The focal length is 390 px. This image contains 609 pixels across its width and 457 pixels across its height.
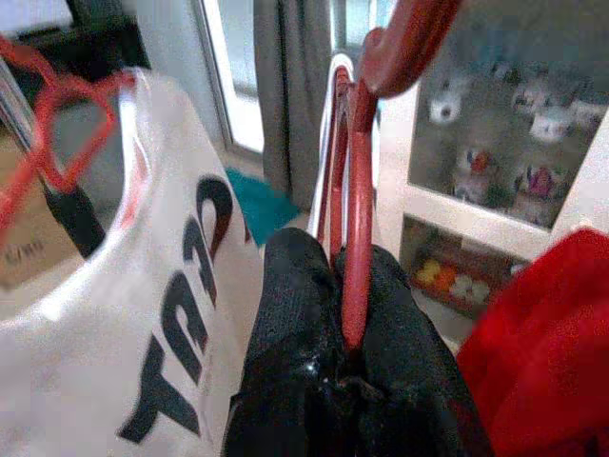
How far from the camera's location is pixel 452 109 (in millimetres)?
648

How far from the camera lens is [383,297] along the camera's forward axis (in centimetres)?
6.9

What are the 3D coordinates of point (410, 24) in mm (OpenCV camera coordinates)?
(14, -26, 50)

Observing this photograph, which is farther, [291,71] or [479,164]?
[291,71]

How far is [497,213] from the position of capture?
64.9 centimetres

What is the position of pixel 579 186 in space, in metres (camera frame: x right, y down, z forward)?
(0.366, -0.054, 0.506)

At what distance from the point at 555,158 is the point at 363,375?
2.206 feet

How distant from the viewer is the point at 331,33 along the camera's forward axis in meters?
0.959

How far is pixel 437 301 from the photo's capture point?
97.9 centimetres

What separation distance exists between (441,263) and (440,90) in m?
0.483

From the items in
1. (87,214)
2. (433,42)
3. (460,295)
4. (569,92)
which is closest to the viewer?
(433,42)

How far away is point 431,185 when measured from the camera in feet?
2.367

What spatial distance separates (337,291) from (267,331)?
0.015 m

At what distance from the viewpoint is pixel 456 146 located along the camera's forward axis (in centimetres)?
69.5

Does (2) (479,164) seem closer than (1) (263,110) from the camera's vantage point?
Yes

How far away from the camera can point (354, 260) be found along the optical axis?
6.6 cm

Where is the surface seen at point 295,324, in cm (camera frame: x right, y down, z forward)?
(-0.1, 1.6, 6.2)

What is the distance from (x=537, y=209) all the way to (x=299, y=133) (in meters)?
0.662

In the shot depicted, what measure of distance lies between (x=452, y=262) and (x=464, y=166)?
13.52 inches

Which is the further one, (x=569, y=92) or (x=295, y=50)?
(x=295, y=50)

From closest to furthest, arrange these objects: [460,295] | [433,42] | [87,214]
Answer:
1. [433,42]
2. [87,214]
3. [460,295]

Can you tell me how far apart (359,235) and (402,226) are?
730mm

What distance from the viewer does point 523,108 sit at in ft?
1.974
